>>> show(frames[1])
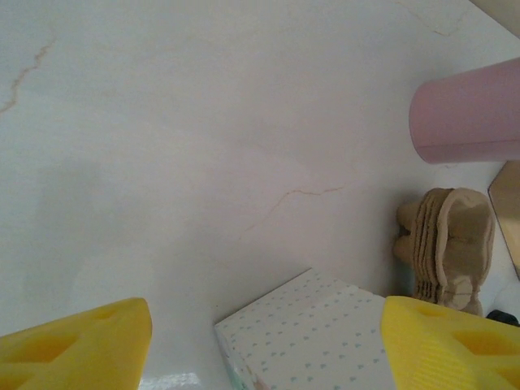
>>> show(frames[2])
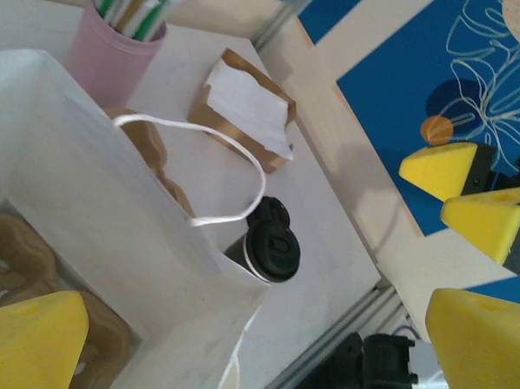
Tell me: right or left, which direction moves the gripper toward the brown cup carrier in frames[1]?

Right.

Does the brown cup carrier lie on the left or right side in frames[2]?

Left.

